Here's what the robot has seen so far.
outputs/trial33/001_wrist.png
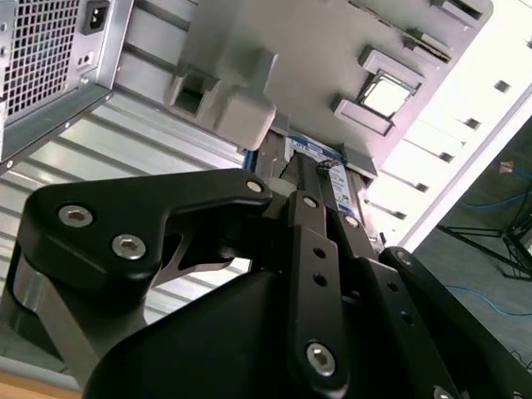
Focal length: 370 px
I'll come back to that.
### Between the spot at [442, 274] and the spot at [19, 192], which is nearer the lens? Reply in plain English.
The spot at [19, 192], it seems.

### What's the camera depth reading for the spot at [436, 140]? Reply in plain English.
It's about 36.0 cm away.

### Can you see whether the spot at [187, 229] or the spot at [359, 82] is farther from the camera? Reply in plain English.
Farther: the spot at [359, 82]

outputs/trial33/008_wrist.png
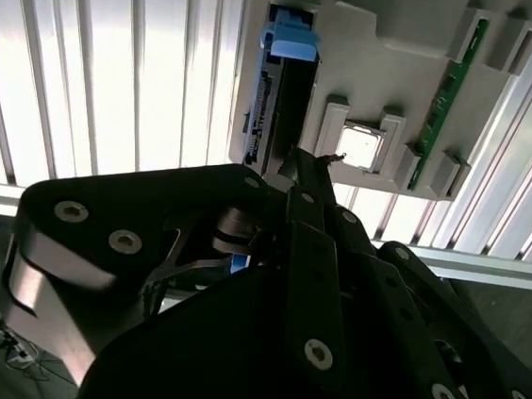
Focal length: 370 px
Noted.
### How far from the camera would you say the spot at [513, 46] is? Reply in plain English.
The spot at [513, 46] sits about 25.3 cm away.

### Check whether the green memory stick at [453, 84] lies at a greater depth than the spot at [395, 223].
no

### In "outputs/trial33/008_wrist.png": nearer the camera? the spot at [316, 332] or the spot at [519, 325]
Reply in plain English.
The spot at [316, 332] is in front.

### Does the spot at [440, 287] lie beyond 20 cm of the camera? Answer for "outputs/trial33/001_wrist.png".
no

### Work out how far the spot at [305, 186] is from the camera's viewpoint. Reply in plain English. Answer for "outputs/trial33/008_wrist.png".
Roughly 13.6 cm.

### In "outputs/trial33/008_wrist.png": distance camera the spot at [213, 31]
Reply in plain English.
Roughly 28.2 cm.

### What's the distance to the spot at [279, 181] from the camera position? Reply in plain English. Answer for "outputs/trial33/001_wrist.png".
Approximately 13.7 cm.

